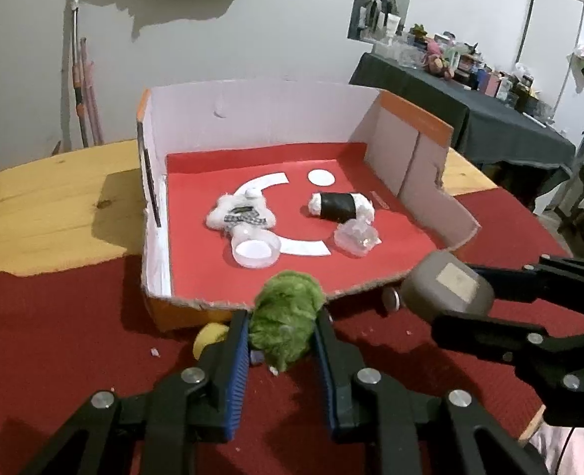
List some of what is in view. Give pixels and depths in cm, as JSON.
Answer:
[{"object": "red cloth", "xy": [31, 344], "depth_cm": 15.7}, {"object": "green plush", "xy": [287, 319], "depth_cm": 10.1}, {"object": "box", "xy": [259, 115], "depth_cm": 32.3}]

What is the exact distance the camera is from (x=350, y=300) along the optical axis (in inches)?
9.28

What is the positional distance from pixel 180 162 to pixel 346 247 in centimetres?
20.4

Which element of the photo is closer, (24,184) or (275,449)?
(275,449)

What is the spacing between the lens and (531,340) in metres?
0.085

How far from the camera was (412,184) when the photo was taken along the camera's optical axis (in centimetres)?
32.7

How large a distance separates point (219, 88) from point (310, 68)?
3.664 feet

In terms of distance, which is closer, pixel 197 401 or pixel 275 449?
pixel 197 401

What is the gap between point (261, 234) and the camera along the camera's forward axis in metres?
0.253

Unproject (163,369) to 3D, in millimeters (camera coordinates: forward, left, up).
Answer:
(173, 84, -86)

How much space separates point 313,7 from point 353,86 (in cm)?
102.7

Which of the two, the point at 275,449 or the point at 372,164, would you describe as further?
the point at 372,164

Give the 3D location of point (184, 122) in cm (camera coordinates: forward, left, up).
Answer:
(29.4, 11.4, 12.3)

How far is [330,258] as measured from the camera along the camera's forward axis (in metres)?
0.261

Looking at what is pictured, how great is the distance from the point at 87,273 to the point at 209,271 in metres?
0.111

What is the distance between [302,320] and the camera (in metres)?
0.103

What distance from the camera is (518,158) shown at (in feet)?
3.223

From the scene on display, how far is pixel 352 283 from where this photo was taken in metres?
0.241
